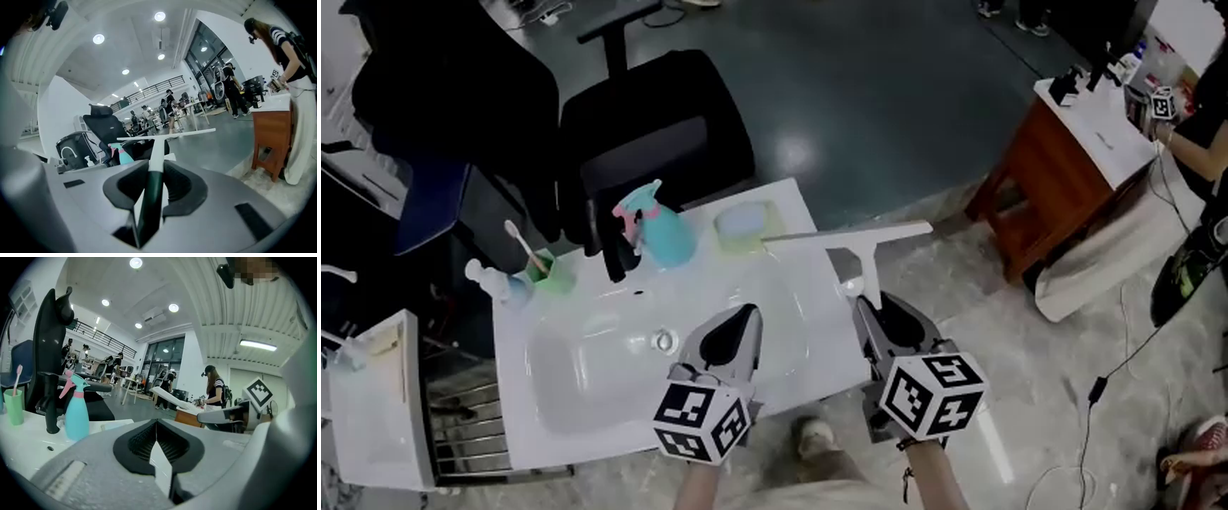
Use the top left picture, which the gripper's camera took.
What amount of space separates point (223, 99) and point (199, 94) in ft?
5.163

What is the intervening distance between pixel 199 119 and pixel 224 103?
201.6 cm

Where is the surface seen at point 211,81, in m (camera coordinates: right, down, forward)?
(3.080, -2.506, 3.413)

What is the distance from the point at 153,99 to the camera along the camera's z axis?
564.8 centimetres

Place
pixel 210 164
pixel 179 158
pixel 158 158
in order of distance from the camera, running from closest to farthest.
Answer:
pixel 158 158
pixel 210 164
pixel 179 158

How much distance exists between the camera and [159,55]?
4.187m

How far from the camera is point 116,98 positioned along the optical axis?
6109 millimetres

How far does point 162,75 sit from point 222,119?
5.645m

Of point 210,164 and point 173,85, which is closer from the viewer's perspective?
point 210,164

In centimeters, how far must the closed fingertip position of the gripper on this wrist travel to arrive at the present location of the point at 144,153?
57.7

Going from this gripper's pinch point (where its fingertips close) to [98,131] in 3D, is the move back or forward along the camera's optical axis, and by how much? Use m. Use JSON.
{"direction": "forward", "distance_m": 0.485}

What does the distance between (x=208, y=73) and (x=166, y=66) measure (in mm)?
3603

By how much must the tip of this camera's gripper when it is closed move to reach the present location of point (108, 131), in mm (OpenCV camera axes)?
(-517, 22, 600)

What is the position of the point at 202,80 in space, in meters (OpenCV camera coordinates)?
(2.901, -2.865, 3.979)

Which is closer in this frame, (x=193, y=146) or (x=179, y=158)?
(x=179, y=158)

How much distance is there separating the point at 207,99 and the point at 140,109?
4.884m

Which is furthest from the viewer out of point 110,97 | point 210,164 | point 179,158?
point 110,97

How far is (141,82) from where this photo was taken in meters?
5.817

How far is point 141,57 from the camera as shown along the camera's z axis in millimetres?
4058

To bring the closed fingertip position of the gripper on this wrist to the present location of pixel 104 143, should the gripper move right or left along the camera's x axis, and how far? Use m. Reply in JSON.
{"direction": "left", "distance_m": 0.468}

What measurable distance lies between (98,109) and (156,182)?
0.980 meters

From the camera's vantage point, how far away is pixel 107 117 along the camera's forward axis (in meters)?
0.843

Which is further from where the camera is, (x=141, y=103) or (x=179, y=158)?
(x=141, y=103)

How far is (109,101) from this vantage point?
6180 millimetres

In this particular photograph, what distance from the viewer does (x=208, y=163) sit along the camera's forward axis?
760mm

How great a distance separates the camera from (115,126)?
0.862 metres

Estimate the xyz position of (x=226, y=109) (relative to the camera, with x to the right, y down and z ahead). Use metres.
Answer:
(2.974, -0.642, 2.560)
